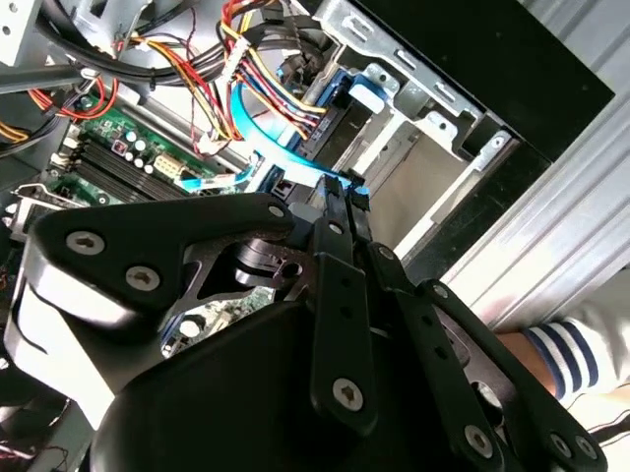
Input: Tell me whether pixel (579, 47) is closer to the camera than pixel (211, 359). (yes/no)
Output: no
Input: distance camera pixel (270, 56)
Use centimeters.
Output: approximately 31.2 centimeters
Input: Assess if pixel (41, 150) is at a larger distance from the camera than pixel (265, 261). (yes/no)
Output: yes
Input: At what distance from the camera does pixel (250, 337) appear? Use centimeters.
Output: approximately 7.6 centimeters
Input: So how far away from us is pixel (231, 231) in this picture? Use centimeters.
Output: approximately 9.6 centimeters
